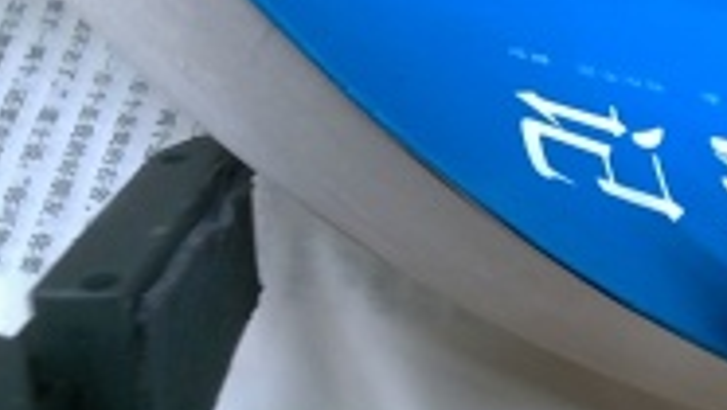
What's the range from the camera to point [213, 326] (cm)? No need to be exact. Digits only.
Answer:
8
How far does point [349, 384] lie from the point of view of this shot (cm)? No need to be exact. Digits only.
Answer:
13
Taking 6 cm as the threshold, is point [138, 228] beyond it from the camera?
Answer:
yes
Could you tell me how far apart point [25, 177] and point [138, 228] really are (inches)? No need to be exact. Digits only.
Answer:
3
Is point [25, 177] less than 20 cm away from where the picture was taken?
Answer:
yes
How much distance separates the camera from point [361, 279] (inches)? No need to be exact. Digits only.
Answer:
5
